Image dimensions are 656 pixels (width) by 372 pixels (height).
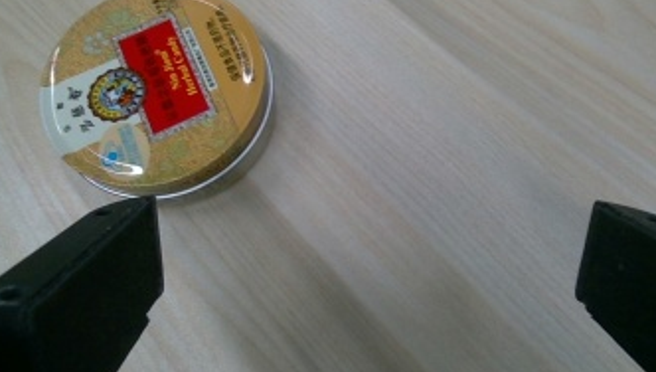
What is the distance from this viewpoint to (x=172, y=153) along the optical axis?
12.0cm

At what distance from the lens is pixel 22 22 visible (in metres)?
0.16

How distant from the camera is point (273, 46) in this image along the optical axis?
0.16m

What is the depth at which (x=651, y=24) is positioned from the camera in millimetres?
154

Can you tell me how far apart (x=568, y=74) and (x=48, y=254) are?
0.16 m

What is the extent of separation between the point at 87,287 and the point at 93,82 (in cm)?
8.5

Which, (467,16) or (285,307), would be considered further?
(467,16)

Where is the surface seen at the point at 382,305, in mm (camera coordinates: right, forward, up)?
(17, 132, -36)

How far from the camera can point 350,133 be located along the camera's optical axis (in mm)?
146

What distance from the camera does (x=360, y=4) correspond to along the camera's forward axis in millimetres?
160

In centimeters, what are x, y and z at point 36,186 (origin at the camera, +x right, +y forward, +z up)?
(-9.9, 14.4, 0.0)

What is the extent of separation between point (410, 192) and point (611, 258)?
0.220 feet

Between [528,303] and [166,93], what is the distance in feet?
0.41

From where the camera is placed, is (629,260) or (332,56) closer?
(629,260)

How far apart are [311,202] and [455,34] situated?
81 mm

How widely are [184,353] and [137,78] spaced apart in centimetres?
8.4

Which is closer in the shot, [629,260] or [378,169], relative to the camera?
[629,260]

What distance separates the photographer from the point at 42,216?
142 millimetres

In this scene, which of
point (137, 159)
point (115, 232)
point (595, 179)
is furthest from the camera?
point (595, 179)

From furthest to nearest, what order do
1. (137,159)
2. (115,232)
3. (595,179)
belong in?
1. (595,179)
2. (137,159)
3. (115,232)

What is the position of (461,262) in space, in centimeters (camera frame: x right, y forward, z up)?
(4.2, 13.4, -2.4)

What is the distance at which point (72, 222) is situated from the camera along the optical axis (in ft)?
0.46

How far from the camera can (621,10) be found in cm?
15.6
